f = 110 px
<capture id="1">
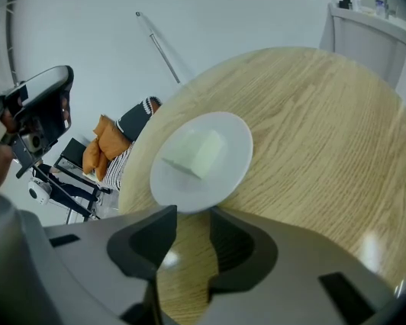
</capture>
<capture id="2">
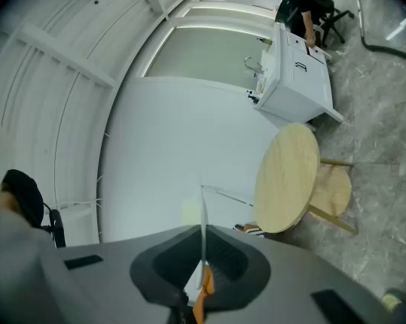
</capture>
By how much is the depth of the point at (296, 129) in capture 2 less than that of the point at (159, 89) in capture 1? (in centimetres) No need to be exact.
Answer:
31 centimetres
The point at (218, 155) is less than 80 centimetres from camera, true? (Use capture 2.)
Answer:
no
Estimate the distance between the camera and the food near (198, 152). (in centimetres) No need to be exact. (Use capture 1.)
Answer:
around 12 centimetres
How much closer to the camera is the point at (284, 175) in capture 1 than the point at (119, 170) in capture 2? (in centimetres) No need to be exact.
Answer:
131 centimetres
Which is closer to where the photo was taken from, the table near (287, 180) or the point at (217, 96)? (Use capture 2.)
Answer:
the table near (287, 180)
